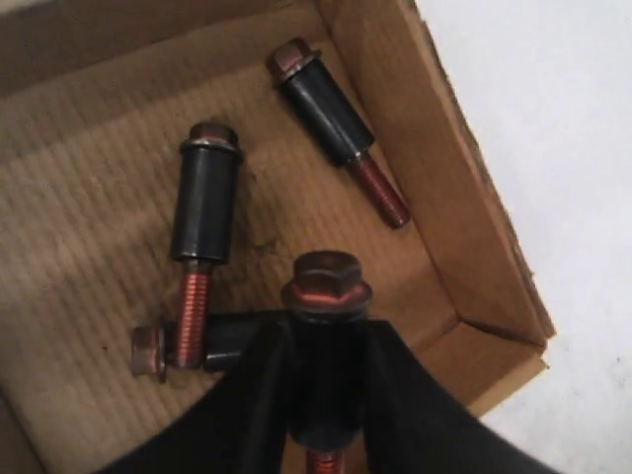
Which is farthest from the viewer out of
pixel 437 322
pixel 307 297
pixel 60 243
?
pixel 437 322

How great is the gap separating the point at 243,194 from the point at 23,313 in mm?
75

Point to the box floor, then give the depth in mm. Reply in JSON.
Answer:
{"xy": [88, 198], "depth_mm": 152}

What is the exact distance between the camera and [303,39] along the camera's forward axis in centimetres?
16.1

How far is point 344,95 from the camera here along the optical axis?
164 millimetres

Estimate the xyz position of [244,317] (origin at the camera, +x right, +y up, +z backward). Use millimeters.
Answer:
(-23, -32, -154)

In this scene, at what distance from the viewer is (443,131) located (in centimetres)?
15.5

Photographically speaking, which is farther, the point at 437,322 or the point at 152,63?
the point at 437,322

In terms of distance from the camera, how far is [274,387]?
0.282ft

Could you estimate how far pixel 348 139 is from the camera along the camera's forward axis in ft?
0.54

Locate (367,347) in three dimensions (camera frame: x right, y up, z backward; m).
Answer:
(0.011, -0.028, -0.102)

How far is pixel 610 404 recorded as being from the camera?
0.704 ft

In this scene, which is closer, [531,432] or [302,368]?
[302,368]

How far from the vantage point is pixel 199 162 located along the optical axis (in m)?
0.14

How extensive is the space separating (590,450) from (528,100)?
15.2 centimetres

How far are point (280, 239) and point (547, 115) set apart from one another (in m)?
0.13

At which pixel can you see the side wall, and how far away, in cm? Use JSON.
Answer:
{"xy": [434, 133], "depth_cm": 15.8}

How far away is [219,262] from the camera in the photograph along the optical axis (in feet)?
0.48
